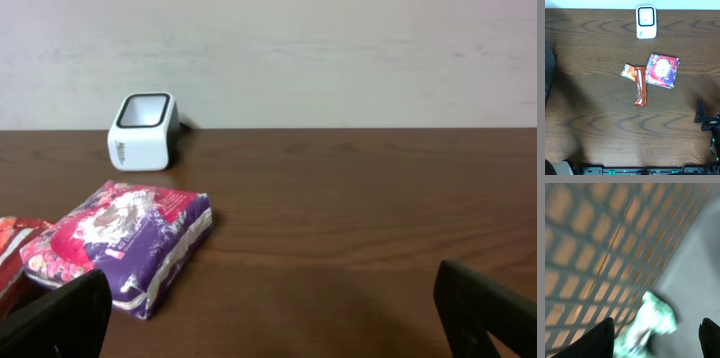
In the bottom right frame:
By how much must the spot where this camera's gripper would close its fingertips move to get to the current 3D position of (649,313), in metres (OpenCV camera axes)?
(0.016, 0.042, 0.178)

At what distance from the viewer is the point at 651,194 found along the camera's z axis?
192 mm

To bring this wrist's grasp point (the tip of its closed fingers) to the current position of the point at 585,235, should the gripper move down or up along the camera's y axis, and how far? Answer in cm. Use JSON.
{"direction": "up", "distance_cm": 6.9}

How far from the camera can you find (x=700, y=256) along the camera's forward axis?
263 mm

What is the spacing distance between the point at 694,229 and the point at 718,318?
0.525ft

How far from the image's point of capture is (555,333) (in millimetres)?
207

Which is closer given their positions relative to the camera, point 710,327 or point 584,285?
point 710,327

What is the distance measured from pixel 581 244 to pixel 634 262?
84 mm

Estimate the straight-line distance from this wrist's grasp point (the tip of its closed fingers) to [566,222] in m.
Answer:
0.121

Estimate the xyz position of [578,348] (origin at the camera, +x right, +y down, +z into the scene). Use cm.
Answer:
(-2.0, 3.0, 6.3)

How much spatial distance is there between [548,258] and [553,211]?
43 mm

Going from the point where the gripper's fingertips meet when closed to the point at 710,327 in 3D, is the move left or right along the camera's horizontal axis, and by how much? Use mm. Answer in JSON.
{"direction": "right", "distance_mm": 26}

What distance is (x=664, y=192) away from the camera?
203 millimetres

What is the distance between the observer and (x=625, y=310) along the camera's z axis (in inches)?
10.82

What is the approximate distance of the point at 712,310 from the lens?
9.22 inches

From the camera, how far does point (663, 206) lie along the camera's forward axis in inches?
8.38

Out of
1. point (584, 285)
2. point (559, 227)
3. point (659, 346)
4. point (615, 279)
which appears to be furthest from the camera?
point (659, 346)

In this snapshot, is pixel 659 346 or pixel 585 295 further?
pixel 659 346

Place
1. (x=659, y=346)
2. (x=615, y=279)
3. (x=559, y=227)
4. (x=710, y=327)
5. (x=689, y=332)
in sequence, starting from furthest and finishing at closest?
(x=659, y=346) > (x=689, y=332) > (x=615, y=279) > (x=559, y=227) > (x=710, y=327)

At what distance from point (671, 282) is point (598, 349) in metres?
0.229

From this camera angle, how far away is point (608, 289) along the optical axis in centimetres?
22.7

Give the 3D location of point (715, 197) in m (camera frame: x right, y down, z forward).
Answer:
(0.151, -0.134, 0.267)

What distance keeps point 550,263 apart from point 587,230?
0.047m

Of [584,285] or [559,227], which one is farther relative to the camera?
[584,285]

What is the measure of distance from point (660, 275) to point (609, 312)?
0.111 metres

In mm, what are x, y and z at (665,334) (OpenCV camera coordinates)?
(59, 113, 273)

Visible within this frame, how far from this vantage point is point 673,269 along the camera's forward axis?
0.289m
